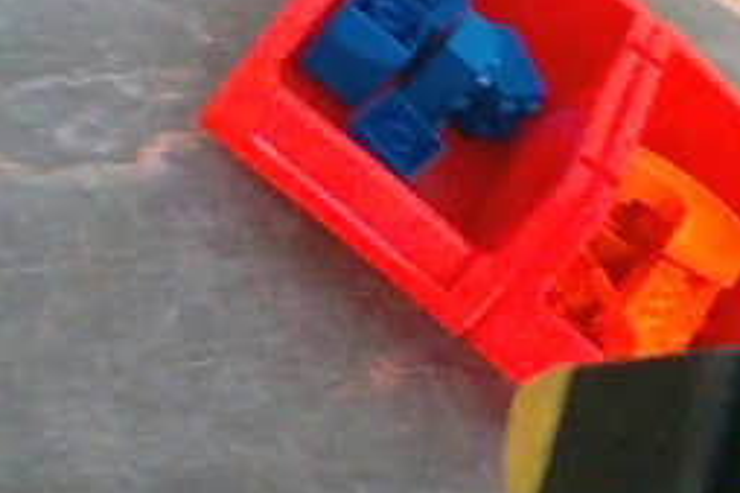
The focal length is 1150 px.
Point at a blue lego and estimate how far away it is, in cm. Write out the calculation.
Pixel: (388, 123)
Opposite edges: (367, 105), (426, 164)
Span in the image = sqrt((426 - 367)**2 + (164 - 105)**2) = 83 px
True span ~ 3.3 cm
Distance = focal length * true span / span in the image = 1150 * 3.3 / 83 = 45.7 cm
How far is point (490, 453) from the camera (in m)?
0.427
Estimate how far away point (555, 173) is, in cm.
41.6
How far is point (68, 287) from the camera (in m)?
0.357
